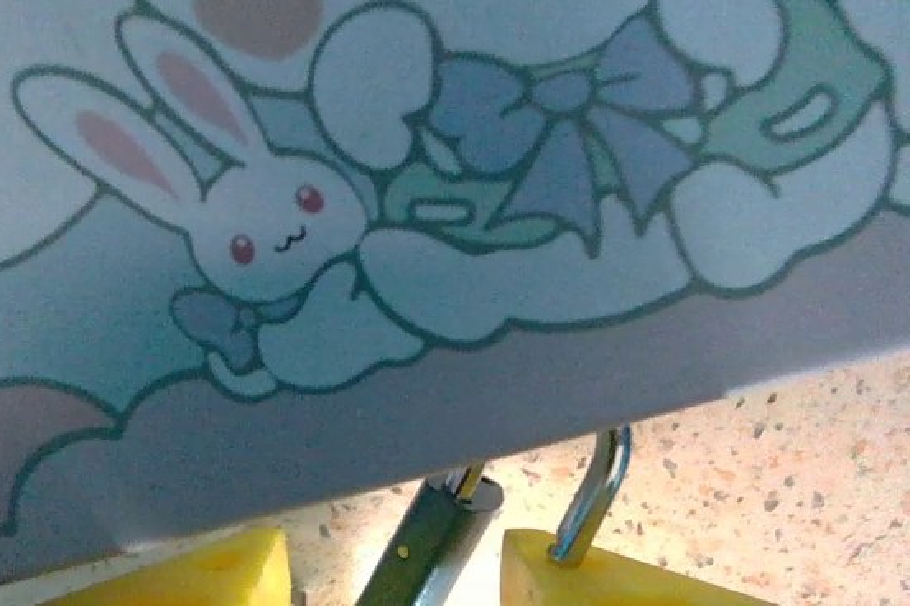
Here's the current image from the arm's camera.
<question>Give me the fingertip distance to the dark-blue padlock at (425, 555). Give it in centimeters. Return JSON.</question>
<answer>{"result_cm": 0.5}</answer>
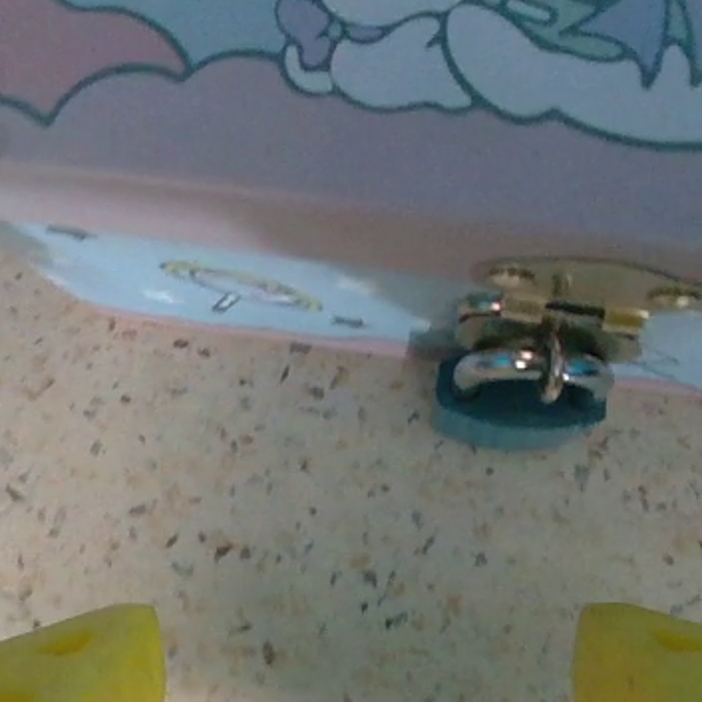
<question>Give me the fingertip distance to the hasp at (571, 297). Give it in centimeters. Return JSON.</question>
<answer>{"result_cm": 4.7}</answer>
